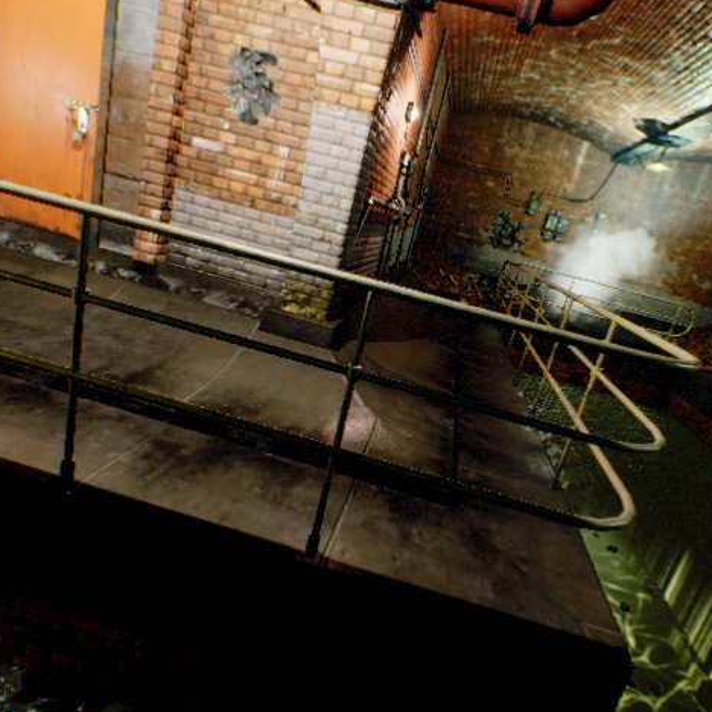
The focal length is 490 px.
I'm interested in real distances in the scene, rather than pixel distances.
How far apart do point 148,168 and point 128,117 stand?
0.45 metres

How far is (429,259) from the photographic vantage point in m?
12.9

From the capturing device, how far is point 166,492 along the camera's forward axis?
8.36 feet

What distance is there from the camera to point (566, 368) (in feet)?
37.8

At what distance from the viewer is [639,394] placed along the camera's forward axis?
1131cm

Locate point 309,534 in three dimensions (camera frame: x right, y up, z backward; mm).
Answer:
(-208, -837, -2299)

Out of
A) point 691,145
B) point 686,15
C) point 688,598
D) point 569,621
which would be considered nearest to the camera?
point 569,621

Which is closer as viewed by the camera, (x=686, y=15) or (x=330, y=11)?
(x=330, y=11)

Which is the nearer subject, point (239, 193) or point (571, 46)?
point (239, 193)

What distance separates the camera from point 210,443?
10.1ft

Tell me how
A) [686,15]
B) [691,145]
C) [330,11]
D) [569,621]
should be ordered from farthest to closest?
[691,145], [686,15], [330,11], [569,621]

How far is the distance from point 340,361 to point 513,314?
922 centimetres

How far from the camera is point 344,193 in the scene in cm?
388

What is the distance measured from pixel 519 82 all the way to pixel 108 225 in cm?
875

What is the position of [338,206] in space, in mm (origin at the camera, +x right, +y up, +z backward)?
(-126, 1198, -3915)

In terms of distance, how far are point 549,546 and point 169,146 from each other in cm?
412

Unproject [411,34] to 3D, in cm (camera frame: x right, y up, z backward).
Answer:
(46, 258, -389)

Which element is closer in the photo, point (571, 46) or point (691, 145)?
point (571, 46)

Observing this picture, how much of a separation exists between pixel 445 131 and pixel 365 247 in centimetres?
847

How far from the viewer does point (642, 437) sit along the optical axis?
11.5 metres

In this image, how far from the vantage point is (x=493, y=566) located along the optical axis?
8.19ft

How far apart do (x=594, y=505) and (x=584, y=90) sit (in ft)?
31.8

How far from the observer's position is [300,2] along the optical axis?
379 cm
